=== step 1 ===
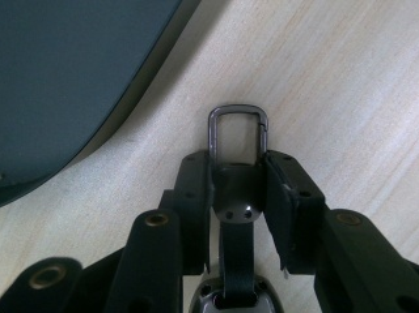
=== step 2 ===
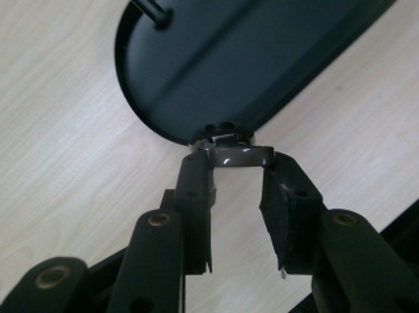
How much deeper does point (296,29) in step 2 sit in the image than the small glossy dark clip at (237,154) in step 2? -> My estimate is 0.159 m.
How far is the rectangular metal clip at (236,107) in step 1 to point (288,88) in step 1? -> ~0.020 m
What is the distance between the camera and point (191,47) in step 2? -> It's about 0.260 m away.
